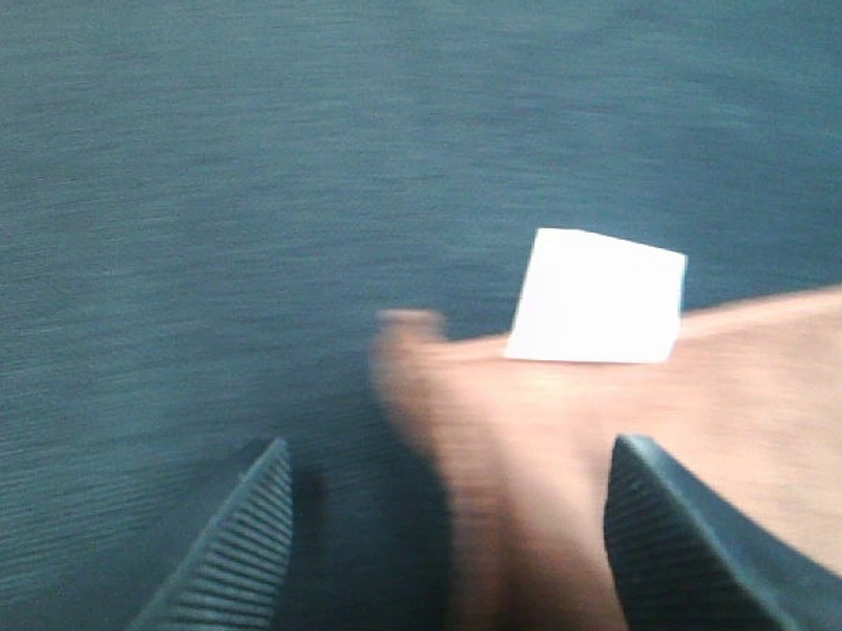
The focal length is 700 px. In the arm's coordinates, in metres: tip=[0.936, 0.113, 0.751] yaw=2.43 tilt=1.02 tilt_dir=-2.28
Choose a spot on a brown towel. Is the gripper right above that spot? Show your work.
Brown towel: pixel (777, 397)
Spot straight below the gripper: (444, 538)
Error right in the image ≈ 0.077 m
Error up in the image ≈ 0.035 m
Image right, in the arm's axes = (cos(yaw), sin(yaw)) = (cos(2.43), sin(2.43)) = (-0.757, 0.653)
Image up, in the arm's axes = (-sin(yaw), cos(yaw)) = (-0.653, -0.757)
Move = error right × image right + error up × image up = 0.077 × (-0.757, 0.653) + 0.035 × (-0.653, -0.757) = (-0.081, 0.024) m
New position = tip + move = (0.936, 0.113) + (-0.081, 0.024) = (0.855, 0.137) m
Length of the move = √((-0.081)² + 0.024²) = 0.084 m
Lined up (within 0.02 m)? 0.084 ≥ 0.02, so no
